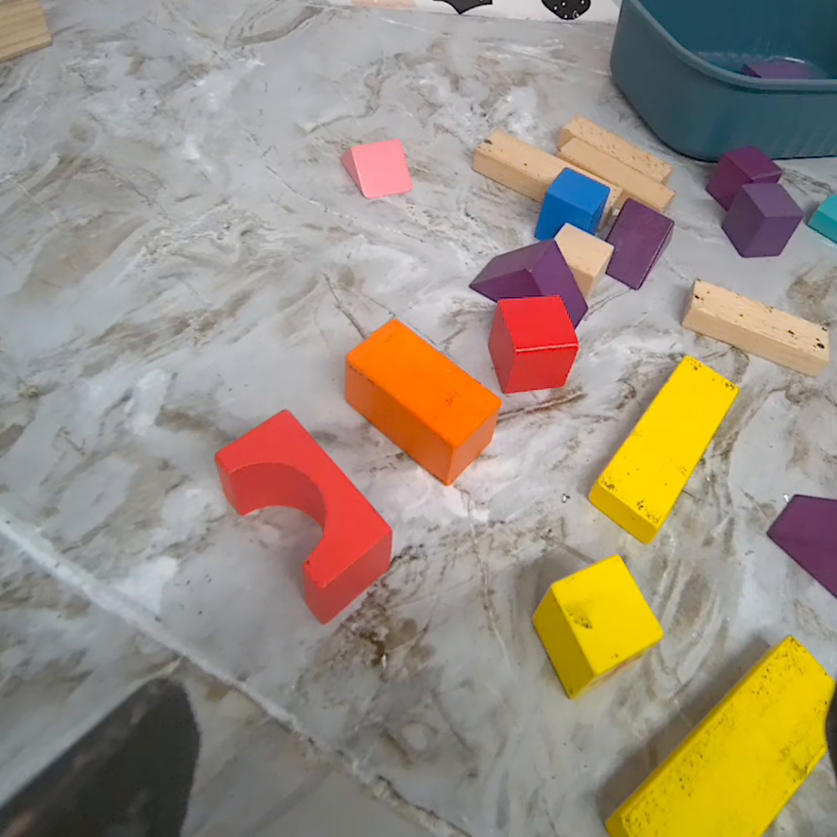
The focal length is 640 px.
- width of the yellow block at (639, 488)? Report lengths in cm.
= 2.8
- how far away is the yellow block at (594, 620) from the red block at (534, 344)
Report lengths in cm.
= 10.5
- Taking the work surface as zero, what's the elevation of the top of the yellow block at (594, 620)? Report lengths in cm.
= 2.9
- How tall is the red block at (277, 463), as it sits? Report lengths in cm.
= 3.0
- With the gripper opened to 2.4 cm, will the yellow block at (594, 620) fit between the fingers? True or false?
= false
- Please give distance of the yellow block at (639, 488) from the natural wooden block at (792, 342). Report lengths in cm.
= 13.0
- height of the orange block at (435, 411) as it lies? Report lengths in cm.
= 2.9
